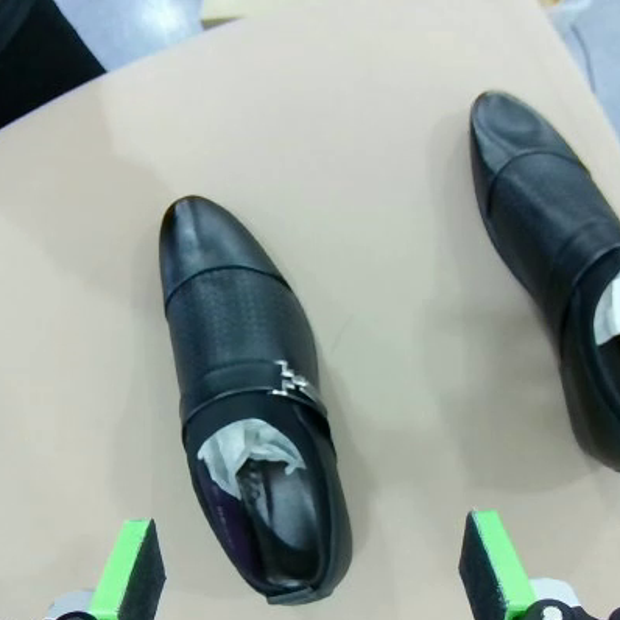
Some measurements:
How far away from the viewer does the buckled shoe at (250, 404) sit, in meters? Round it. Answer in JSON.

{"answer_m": 0.29}

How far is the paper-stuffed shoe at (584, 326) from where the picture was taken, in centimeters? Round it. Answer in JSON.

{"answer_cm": 28}

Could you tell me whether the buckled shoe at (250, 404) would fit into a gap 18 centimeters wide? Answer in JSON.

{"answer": true}

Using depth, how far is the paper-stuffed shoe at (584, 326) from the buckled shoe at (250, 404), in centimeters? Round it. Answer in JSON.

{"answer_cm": 19}

